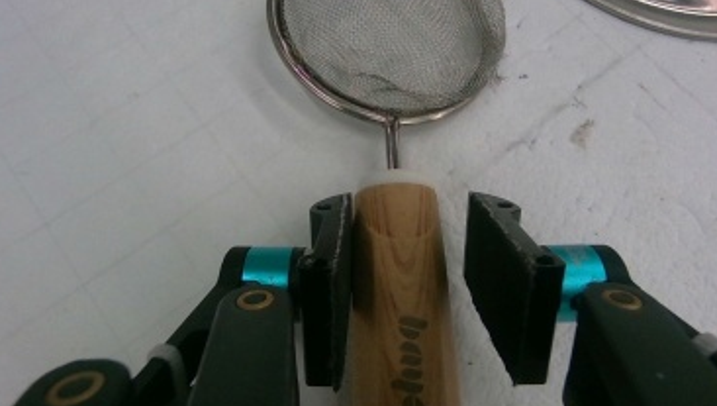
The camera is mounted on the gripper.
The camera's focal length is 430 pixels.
The wooden handle is how far from the camera? Round it. Spell it out. Eight centimetres
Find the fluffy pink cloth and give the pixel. Not in the image
